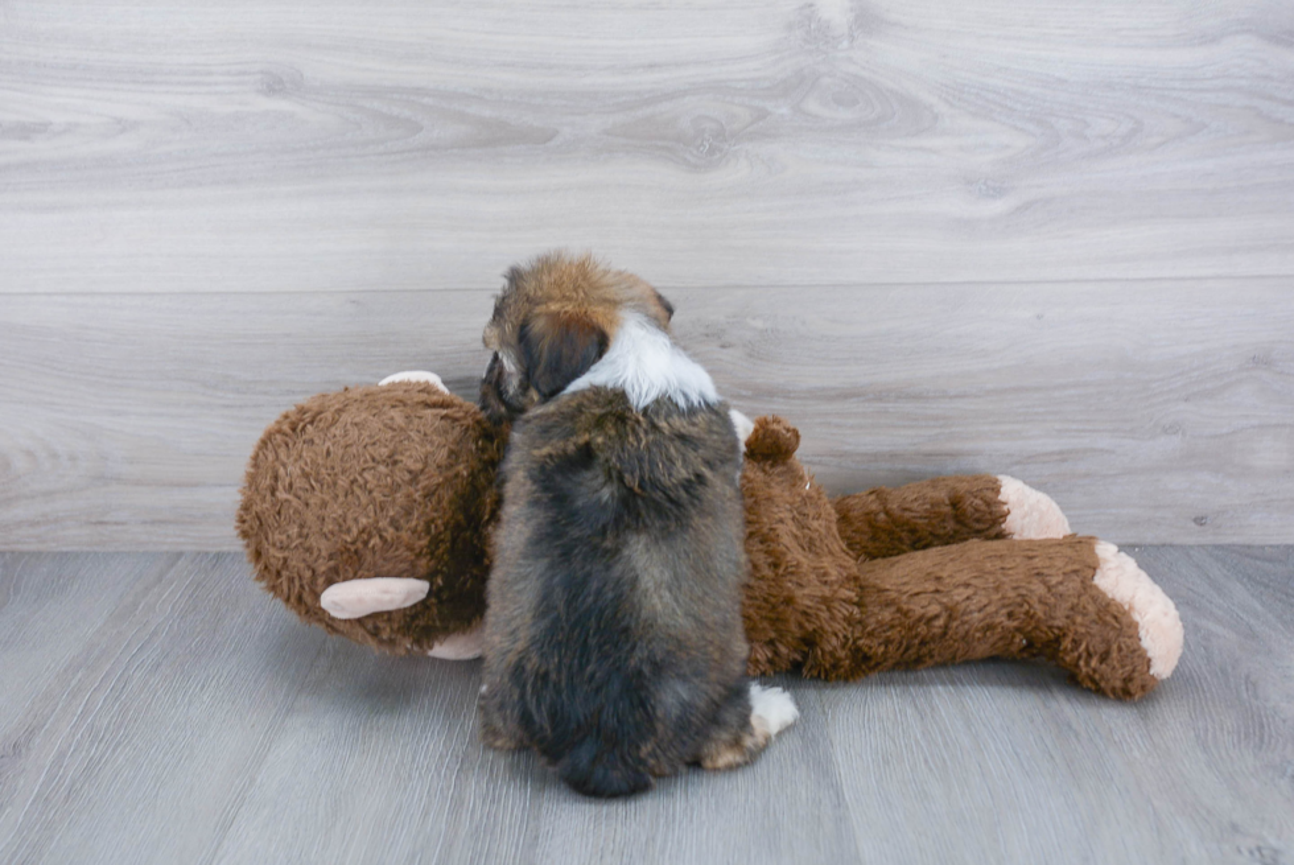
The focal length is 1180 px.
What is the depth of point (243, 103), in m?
0.716
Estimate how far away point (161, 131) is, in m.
0.724
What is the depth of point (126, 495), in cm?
81.4
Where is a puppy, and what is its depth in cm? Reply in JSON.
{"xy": [614, 539], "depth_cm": 56.4}
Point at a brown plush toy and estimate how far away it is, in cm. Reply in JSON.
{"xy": [812, 559], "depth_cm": 66.2}
